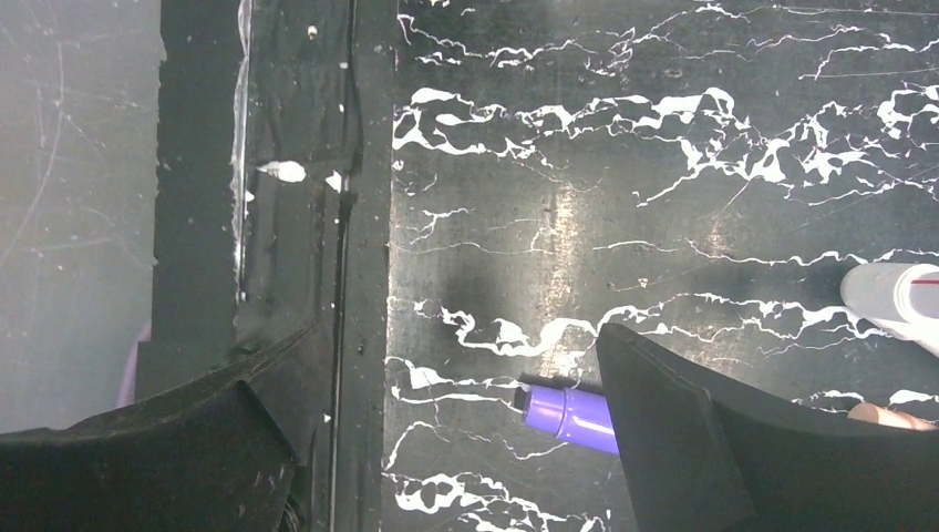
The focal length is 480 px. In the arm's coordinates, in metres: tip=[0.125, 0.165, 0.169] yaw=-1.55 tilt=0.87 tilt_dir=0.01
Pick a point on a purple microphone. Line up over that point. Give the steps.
Purple microphone: at (569, 416)
Spot straight below the gripper: (460, 301)
Gap right in the image ≈ 0.063 m
Gap up in the image ≈ -0.066 m
Image right, in the arm's axes = (cos(yaw), sin(yaw)) = (cos(-1.55), sin(-1.55)) = (0.021, -1.000)
Image up, in the arm's axes = (-sin(yaw), cos(yaw)) = (1.000, 0.021)
Move = gap right × image right + gap up × image up = 0.063 × (0.021, -1.000) + (-0.066) × (1.000, 0.021) = (-0.065, -0.064) m
New position = tip + move = (0.125, 0.165) + (-0.065, -0.064) = (0.060, 0.101) m
Length of the move = √((-0.065)² + (-0.064)²) = 0.091 m
Lined up before moving (within 0.02 m)? 0.091 ≥ 0.02, so no
